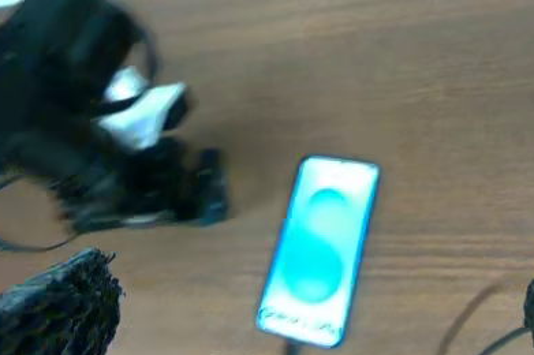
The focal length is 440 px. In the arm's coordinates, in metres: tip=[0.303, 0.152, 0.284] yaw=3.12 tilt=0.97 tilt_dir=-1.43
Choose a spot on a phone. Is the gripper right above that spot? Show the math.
Phone: at (324, 271)
Where the gripper would land: (412, 345)
Gap right in the image ~ -0.069 m
Gap up in the image ~ 0.058 m
Image right, in the arm's axes = (cos(yaw), sin(yaw)) = (cos(3.12), sin(3.12)) = (-1.000, 0.022)
Image up, in the arm's axes = (-sin(yaw), cos(yaw)) = (-0.022, -1.000)
Move = gap right * image right + gap up * image up = -0.069 * (-1.000, 0.022) + 0.058 * (-0.022, -1.000) = (0.068, -0.060) m
New position = tip + move = (0.303, 0.152) + (0.068, -0.060) = (0.371, 0.092) m
Distance to move = sqrt(0.068**2 + (-0.060)**2) = 0.091 m
Lined up (within 0.02 m)? 0.091 >= 0.02, so no
